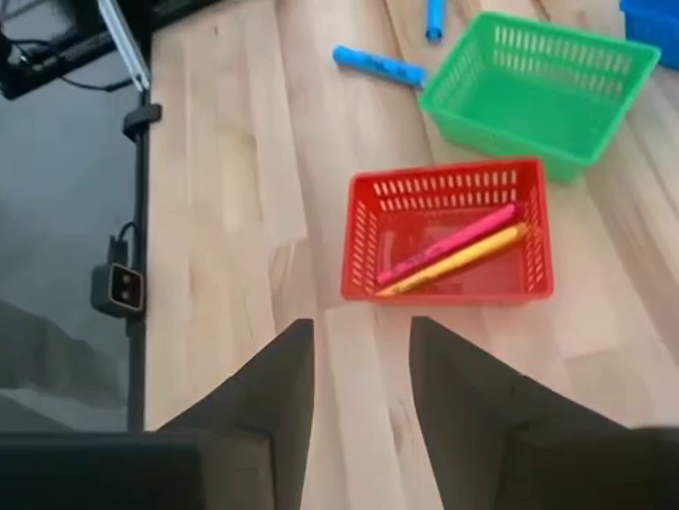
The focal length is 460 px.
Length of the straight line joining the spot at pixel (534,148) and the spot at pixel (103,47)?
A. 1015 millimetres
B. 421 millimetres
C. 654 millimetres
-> C.
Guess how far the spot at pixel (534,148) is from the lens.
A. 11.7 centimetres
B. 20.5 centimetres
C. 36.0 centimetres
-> C.
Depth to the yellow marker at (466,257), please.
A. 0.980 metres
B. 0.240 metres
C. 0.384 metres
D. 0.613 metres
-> C.
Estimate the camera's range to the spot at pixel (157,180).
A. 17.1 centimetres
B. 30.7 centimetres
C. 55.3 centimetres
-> C.
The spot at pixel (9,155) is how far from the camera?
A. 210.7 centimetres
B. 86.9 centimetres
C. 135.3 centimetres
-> A.
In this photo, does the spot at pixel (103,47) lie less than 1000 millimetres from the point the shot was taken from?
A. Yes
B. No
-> A.
